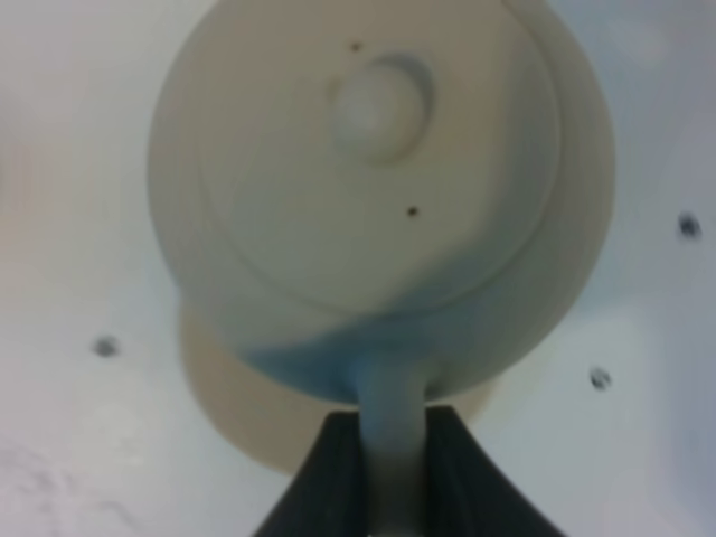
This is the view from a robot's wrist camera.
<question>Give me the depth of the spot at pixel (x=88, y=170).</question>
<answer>Maybe 228 mm.</answer>
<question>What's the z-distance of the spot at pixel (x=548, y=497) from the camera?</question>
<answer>The spot at pixel (x=548, y=497) sits about 245 mm away.</answer>
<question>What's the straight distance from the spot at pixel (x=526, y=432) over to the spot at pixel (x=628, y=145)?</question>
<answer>Best guess: 106 mm.</answer>
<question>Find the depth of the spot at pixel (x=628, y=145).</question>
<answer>The camera is 238 mm from the spot at pixel (x=628, y=145).</answer>
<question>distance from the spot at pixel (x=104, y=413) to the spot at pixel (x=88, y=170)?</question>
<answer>82 mm or so.</answer>
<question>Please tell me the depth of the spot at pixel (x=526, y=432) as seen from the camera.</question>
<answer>Close to 242 mm.</answer>
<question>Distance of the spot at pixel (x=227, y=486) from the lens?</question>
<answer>I'd estimate 237 mm.</answer>
